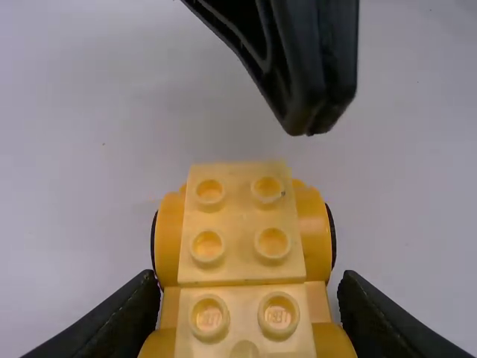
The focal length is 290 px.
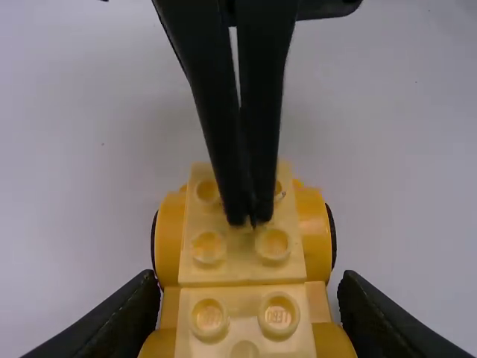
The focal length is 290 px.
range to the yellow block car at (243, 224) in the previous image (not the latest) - 8.3 cm.
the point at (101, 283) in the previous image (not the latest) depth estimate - 11.1 cm.
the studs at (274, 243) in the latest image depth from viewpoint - 7.8 cm.
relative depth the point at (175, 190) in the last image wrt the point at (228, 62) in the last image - 8.4 cm.
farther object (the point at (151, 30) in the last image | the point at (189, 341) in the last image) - The point at (151, 30) in the last image.
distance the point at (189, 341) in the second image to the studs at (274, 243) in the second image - 3.1 cm.
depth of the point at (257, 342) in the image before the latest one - 6.8 cm.
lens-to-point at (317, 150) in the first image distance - 15.2 cm.
